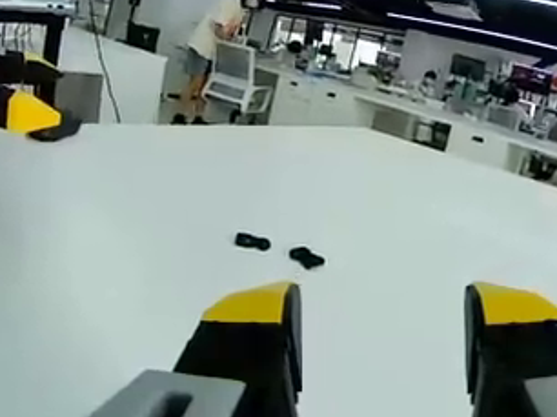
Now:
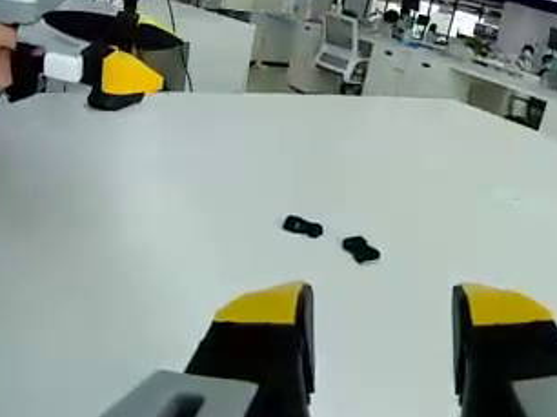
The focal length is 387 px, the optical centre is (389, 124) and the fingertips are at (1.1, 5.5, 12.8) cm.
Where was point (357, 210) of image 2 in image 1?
[297, 225]
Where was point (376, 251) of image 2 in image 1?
[320, 258]
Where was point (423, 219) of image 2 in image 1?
[357, 231]
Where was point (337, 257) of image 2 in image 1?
[287, 266]
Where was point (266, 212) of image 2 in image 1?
[216, 230]
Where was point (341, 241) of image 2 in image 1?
[288, 252]
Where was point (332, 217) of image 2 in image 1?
[276, 231]
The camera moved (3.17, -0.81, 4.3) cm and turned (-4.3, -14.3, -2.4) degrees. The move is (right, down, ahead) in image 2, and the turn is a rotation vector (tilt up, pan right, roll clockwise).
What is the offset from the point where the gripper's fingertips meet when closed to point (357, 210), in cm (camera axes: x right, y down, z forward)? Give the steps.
In image 1: (297, 225)
Lens distortion: too large to triangulate
Depth ≈ 37.4 cm
Right of the camera = (x - centre x) · depth / focal length = (357 - 389) · 37.4 / 387 = -3.1 cm
Down from the camera = (y - centre y) · depth / focal length = (210 - 124) · 37.4 / 387 = 8.3 cm
Offset = (right, down, depth) - fingertips = (-3.1, 8.3, 37.4) - (1.1, 5.5, 12.8) = (-4.2, 2.8, 24.6) cm
Is that point where the fingertips would close? no
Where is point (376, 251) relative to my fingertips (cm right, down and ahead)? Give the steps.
In image 1: (320, 258)
Lens distortion: small
With the camera's turn undone = (320, 258) rotated by (4.3, 14.3, 2.4) degrees = (413, 224)
Parallax in x = 413 - 376 = 37 px
Pixels from centre = 413 - 389 = 24 px
Depth = (focal length · move right - pixels from centre · move ahead) / parallax = (387 · 3.17 - 24 · 4.3) / 37 = (1226.79 - 103.2) / 37 = 1123.59 / 37 = 30.4 cm
Right of the camera ≈ -1.1 cm
Down from the camera ≈ 10.4 cm
Offset = (right, down, depth) - fingertips = (-1.1, 10.4, 30.4) - (1.1, 5.5, 12.8) = (-2.2, 4.9, 17.6) cm
Is that point where the fingertips would close? no
